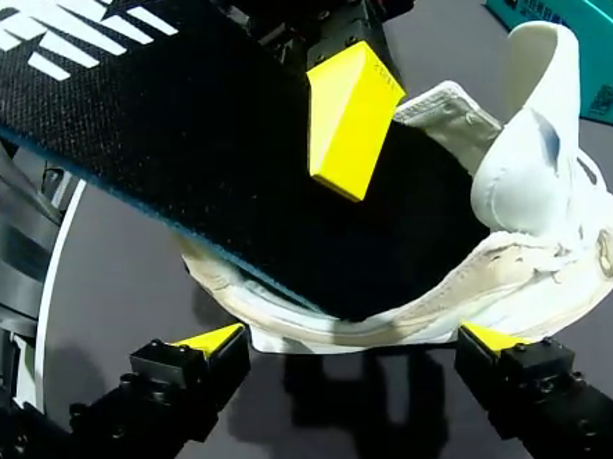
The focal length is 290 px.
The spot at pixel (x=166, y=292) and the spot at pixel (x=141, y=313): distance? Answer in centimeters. 3.1 cm
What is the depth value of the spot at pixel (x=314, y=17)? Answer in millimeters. 99 mm
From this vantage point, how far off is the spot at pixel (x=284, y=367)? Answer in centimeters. 17.4 cm
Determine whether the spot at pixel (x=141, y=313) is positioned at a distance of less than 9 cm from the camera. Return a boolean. False
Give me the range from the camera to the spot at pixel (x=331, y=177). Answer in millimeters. 74 mm
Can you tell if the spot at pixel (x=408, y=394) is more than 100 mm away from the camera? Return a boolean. True
